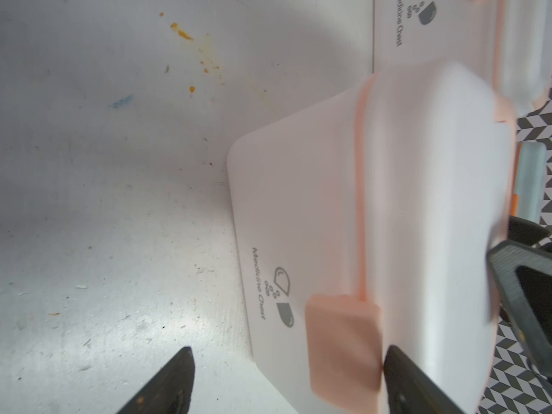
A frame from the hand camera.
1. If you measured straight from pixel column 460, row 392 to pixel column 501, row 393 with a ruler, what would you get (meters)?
0.673 metres
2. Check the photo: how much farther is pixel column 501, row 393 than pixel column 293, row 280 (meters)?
0.389 metres
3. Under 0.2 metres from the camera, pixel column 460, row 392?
yes
